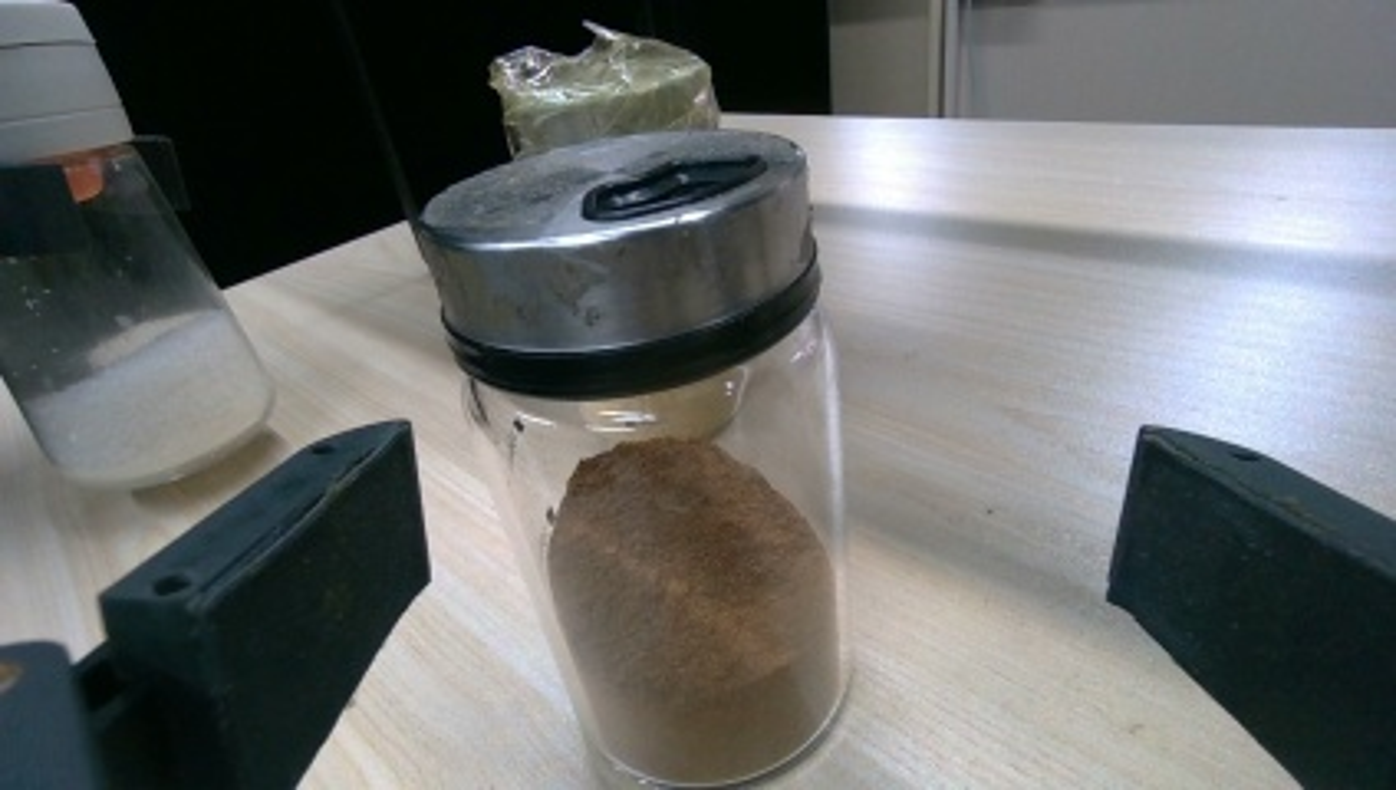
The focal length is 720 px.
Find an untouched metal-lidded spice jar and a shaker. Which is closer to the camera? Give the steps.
Untouched metal-lidded spice jar: at (617, 251), depth: about 8.0 cm
Shaker: at (136, 383), depth: about 22.7 cm
Depths: 8.0 < 22.7
Answer: untouched metal-lidded spice jar
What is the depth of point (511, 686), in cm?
16.2
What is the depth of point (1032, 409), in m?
0.22
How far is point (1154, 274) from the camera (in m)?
0.28
